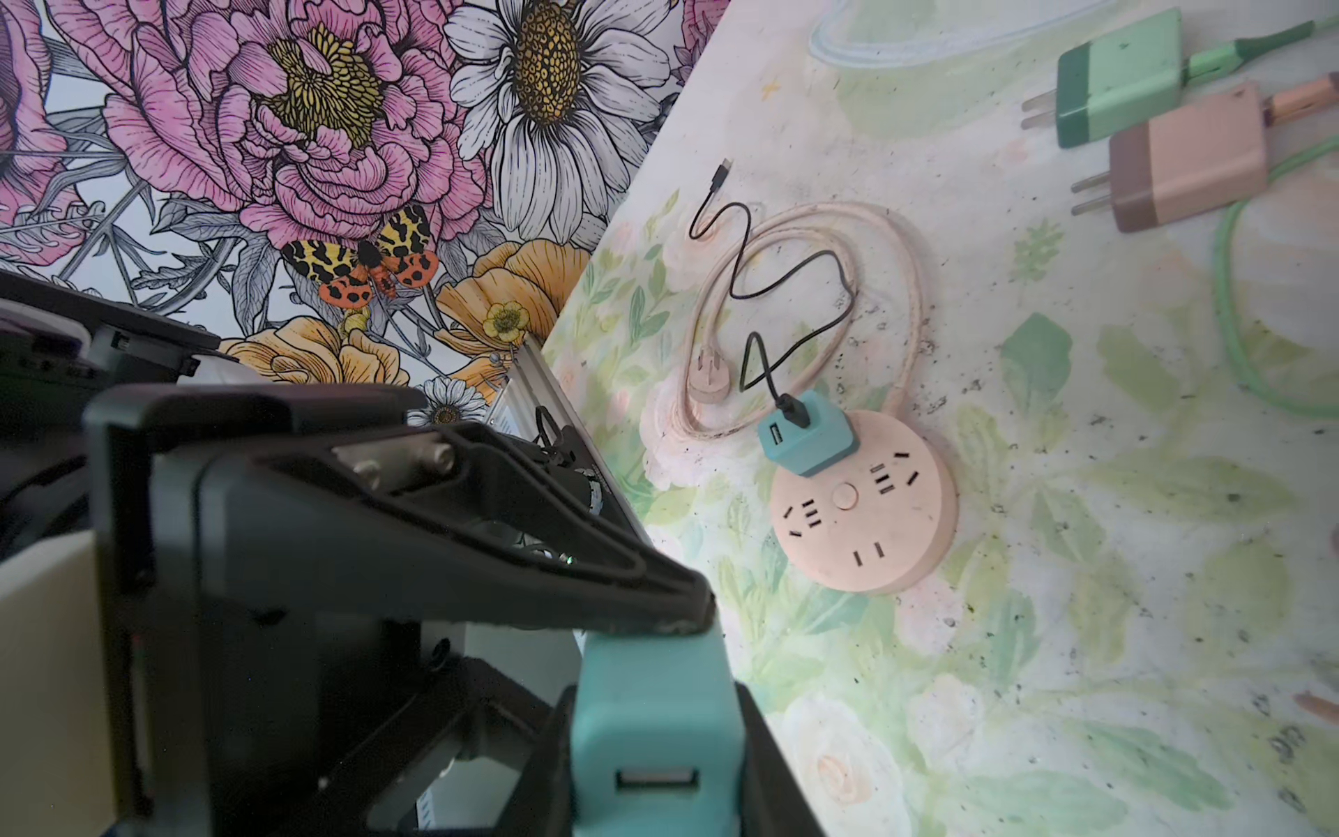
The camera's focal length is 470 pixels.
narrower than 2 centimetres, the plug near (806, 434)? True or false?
False
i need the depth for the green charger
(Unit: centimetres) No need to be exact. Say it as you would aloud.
Twenty-three centimetres
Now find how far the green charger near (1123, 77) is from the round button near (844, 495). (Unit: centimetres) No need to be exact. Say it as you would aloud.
Twenty-three centimetres
